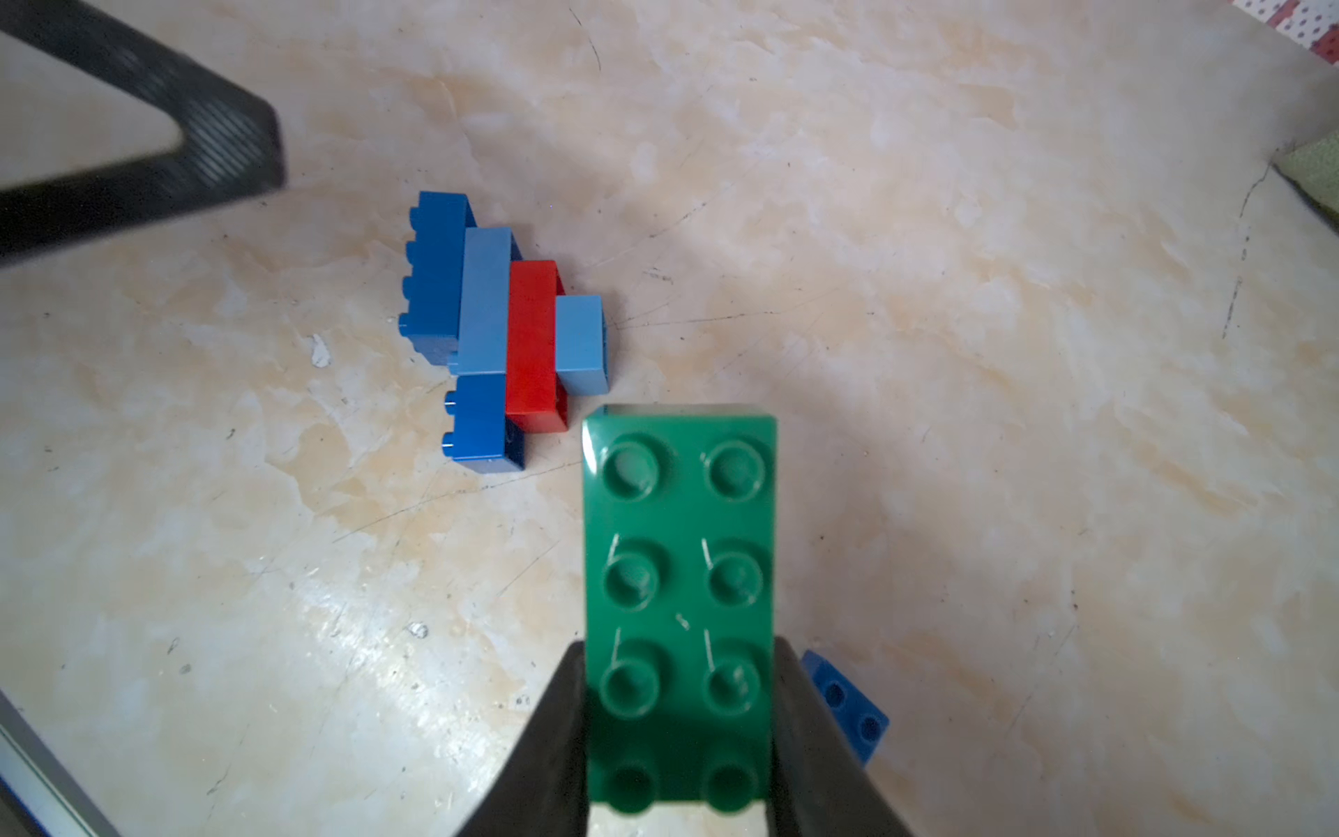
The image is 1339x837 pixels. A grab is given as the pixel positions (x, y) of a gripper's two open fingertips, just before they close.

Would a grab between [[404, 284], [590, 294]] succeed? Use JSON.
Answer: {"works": true}

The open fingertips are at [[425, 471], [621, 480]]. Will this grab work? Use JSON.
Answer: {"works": false, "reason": "off_balance"}

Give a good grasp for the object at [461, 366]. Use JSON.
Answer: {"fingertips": [[399, 295], [586, 269]]}

